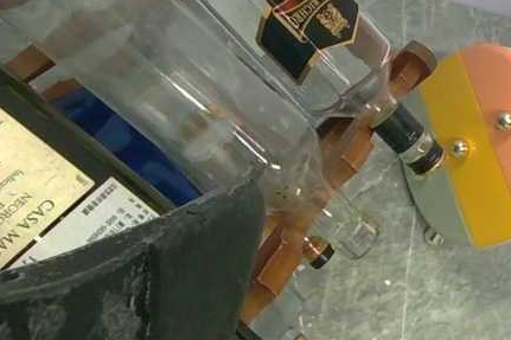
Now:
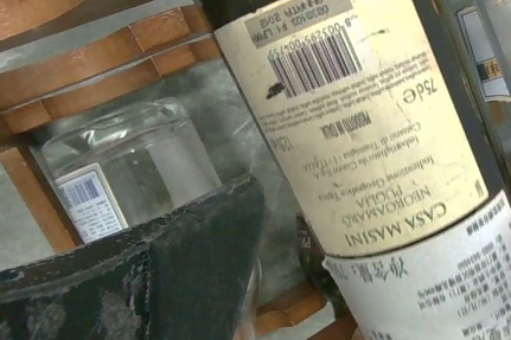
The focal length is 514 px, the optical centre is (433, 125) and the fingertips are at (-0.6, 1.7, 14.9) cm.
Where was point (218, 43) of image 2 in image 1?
out of view
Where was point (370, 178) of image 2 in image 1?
out of view
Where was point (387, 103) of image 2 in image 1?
out of view
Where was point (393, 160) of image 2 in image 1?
out of view
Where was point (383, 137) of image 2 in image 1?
out of view
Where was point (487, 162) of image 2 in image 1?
[84, 159]
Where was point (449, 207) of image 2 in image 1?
[57, 201]
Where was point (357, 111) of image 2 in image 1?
out of view
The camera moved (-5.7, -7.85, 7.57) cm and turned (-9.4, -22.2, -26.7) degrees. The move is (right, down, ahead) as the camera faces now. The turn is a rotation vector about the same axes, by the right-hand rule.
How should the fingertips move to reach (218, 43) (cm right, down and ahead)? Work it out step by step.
In image 1: out of view, so can't triangulate
Estimated depth ≈ 14.9 cm
Right of the camera = (x − centre x) × depth ÷ focal length = (218 − 433) × 14.9 ÷ 514 = -6.2 cm
Down from the camera = (y − centre y) × depth ÷ focal length = (43 − 125) × 14.9 ÷ 514 = -2.4 cm
Offset = (right, down, depth) − fingertips = (-6.2, -2.4, 14.9) − (-0.6, 1.7, 14.9) = (-5.6, -4.1, 0.0) cm
If I closed now, would that point be between the fingertips? no
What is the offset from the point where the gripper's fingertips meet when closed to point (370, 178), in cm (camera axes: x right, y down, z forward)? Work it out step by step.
In image 1: out of view, so can't triangulate
Estimated depth ≈ 14.7 cm
Right of the camera = (x − centre x) × depth ÷ focal length = (370 − 433) × 14.7 ÷ 514 = -1.8 cm
Down from the camera = (y − centre y) × depth ÷ focal length = (178 − 125) × 14.7 ÷ 514 = 1.5 cm
Offset = (right, down, depth) − fingertips = (-1.8, 1.5, 14.7) − (-0.6, 1.7, 14.9) = (-1.2, -0.2, -0.2) cm
If I closed now, would that point be between the fingertips? yes
